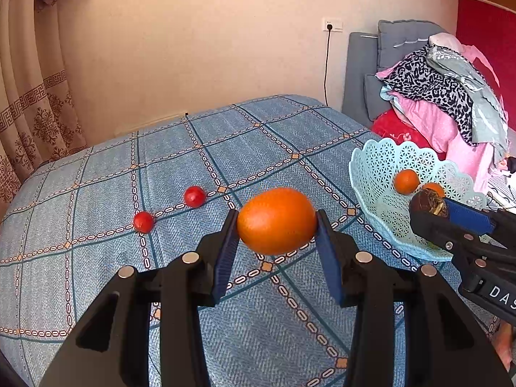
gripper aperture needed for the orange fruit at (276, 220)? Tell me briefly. The orange fruit at (276, 220) is approximately 1.6 inches in width.
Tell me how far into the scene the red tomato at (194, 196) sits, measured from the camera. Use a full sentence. The camera sees the red tomato at (194, 196) at a depth of 10.5 inches.
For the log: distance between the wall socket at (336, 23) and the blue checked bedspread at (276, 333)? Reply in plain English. Straight-line distance, the wall socket at (336, 23) to the blue checked bedspread at (276, 333): 61.8 inches.
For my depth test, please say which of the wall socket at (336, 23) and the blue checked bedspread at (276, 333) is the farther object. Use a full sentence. As for the wall socket at (336, 23) and the blue checked bedspread at (276, 333), the farther away is the wall socket.
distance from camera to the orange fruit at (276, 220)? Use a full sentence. As far as I can tell, the orange fruit at (276, 220) is 4.0 inches from the camera.
